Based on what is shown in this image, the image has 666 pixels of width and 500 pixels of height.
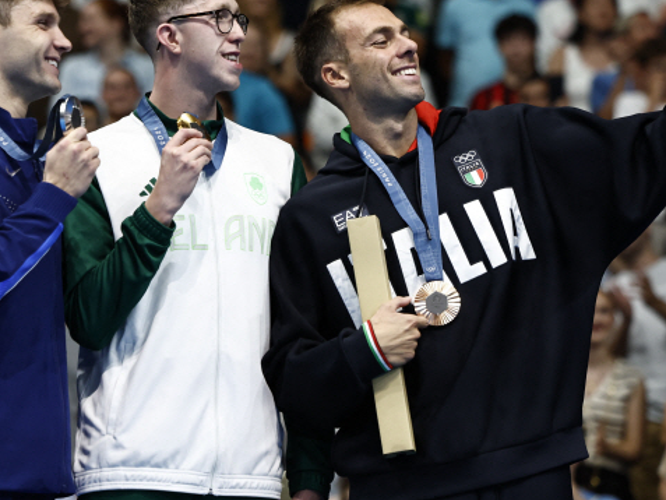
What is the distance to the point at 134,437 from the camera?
7200mm

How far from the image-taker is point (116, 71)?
608 inches

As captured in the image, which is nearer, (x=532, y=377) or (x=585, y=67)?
(x=532, y=377)

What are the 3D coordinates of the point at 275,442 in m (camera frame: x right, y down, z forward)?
(-0.18, 0.61, 7.60)

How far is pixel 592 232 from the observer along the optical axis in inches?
295

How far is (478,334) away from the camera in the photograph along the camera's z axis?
7.26m

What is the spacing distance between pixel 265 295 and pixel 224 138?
0.61 meters

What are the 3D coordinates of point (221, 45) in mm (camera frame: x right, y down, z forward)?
(-372, -681, 8002)

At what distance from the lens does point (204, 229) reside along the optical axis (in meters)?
7.62

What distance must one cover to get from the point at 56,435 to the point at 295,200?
1.27 m

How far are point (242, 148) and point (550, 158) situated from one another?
1.11 m

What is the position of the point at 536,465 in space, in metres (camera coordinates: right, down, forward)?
(0.60, 0.63, 7.04)

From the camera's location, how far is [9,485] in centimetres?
673

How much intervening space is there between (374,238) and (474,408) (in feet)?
1.92

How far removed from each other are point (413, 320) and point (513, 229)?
2.02ft

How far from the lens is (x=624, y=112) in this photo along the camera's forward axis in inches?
694

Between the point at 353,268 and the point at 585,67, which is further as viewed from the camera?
the point at 585,67

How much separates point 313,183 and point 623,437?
539 cm

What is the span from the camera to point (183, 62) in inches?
317

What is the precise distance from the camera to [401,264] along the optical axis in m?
7.48
